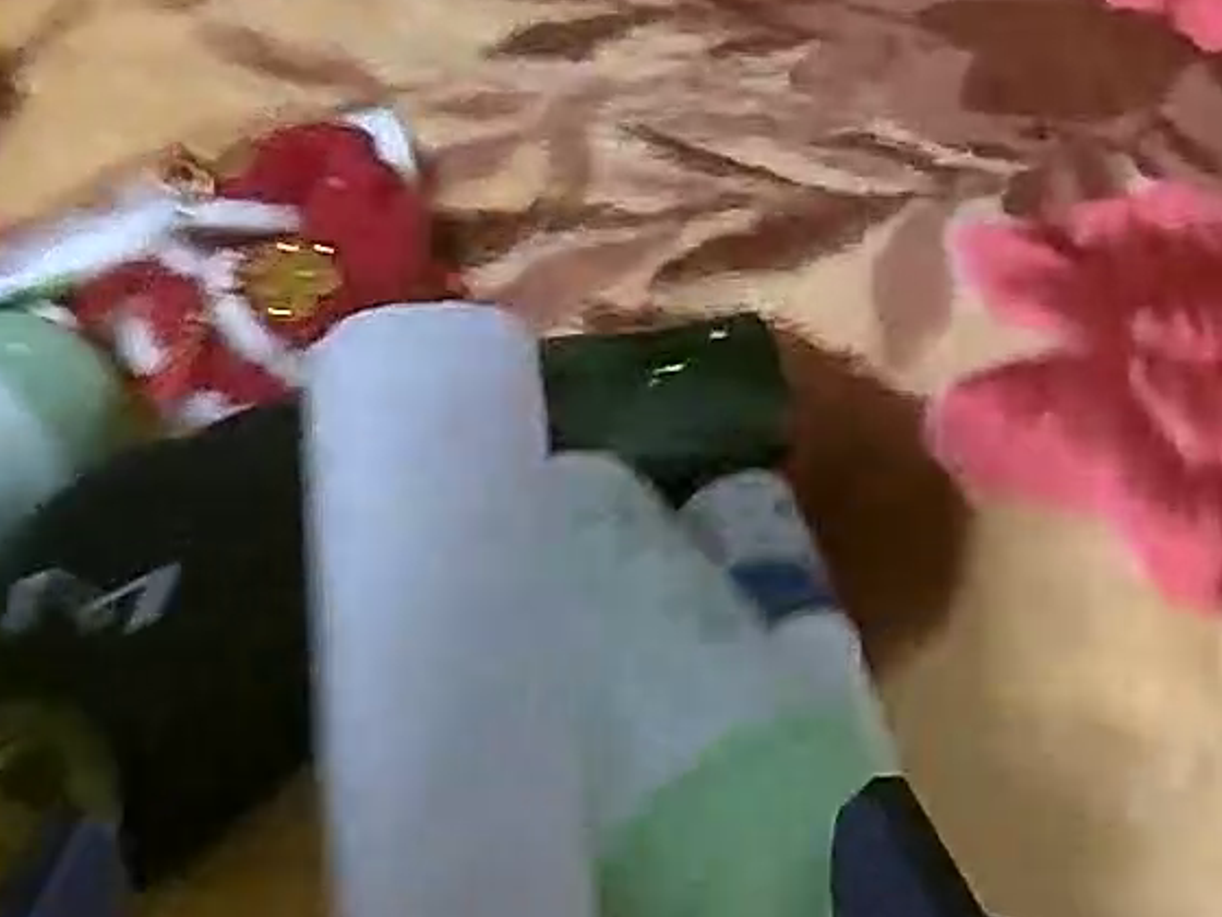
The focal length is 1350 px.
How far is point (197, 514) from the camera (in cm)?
17.9
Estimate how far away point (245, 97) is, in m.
0.317
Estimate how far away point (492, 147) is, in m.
0.310
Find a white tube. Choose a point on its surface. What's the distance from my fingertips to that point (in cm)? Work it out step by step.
Where the fingertips would meet: pixel (485, 853), depth ≈ 12.9 cm
White tube: pixel (430, 514), depth ≈ 16.8 cm
Forward = object depth − fingertip depth = 16.8 − 12.9 = 3.9 cm
Right of the fingertips ≈ -0.7 cm
Down from the fingertips ≈ -3.3 cm
Straight-line distance = √(forward² + right² + down²) = √(3.9² + (-0.7)² + (-3.3)²) = 5.2 cm
